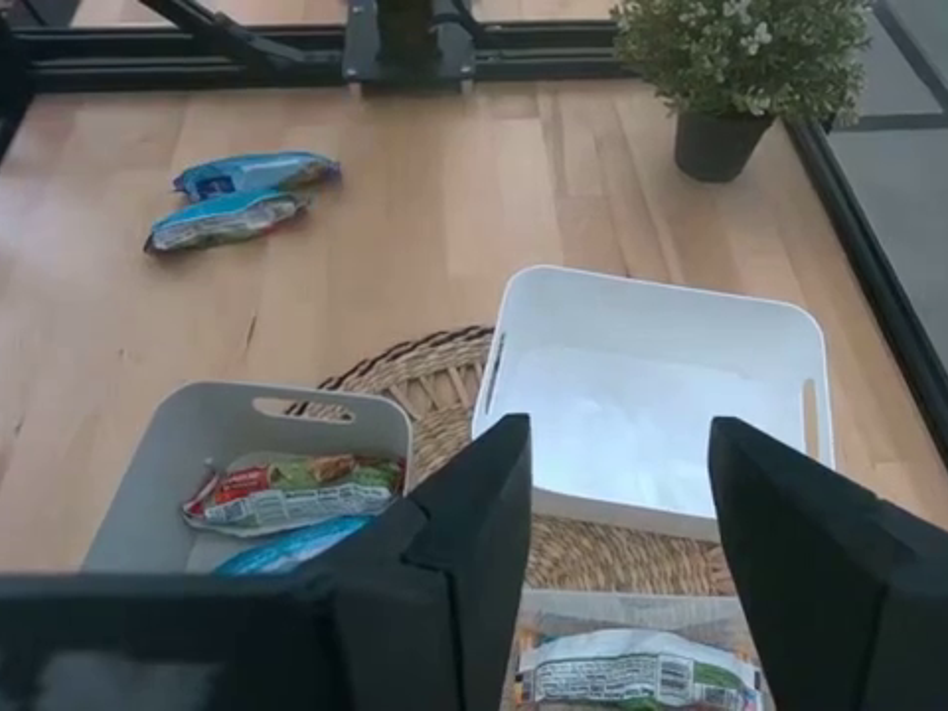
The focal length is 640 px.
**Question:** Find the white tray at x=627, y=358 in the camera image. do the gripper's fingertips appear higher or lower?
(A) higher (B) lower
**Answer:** B

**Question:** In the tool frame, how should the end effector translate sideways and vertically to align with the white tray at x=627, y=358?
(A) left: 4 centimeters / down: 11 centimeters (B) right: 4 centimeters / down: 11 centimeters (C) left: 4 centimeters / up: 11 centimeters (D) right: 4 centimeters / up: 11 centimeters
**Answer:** B

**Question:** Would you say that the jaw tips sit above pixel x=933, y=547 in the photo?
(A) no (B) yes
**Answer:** B

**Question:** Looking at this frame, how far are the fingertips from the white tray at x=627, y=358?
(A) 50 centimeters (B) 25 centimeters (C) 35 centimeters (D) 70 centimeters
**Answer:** C

